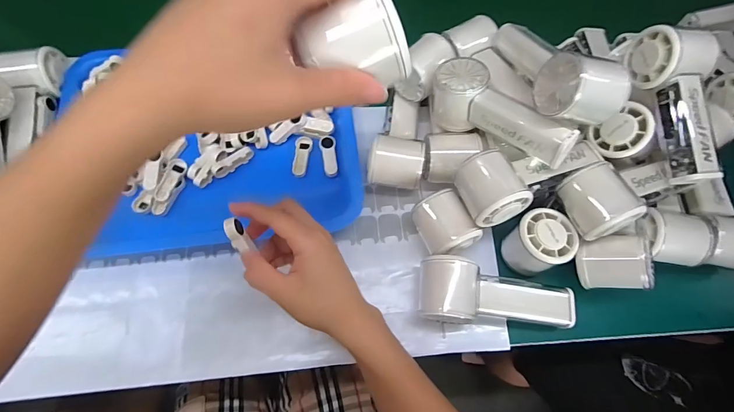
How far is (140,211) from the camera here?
414mm

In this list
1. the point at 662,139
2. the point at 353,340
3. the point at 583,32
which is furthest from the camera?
the point at 583,32

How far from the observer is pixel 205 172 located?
423 mm

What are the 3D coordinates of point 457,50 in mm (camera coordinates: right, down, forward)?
(101, -174, 419)

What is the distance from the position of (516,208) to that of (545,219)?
3.9 centimetres

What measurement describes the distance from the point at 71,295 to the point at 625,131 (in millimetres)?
582

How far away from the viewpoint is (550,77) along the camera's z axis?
338 mm

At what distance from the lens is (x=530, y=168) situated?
37.3 centimetres

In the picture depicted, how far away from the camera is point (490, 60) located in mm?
428

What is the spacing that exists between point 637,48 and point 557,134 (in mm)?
139

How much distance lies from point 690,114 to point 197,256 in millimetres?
509

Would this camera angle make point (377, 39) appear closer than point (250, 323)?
Yes

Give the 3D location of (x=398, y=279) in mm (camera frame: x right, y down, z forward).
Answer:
(33, 79, 403)

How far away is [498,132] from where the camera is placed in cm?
38.0

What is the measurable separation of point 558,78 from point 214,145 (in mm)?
364

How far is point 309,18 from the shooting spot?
208 mm

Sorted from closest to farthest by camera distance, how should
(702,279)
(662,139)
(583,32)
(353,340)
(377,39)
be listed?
(377,39)
(353,340)
(662,139)
(702,279)
(583,32)

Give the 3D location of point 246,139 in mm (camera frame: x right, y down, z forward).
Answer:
(-143, -78, 444)

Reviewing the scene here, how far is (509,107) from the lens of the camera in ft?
1.20

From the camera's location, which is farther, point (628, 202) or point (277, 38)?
point (628, 202)

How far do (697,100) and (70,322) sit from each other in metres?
0.65

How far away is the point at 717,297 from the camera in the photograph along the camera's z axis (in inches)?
16.81

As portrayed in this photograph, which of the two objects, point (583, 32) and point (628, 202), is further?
point (583, 32)
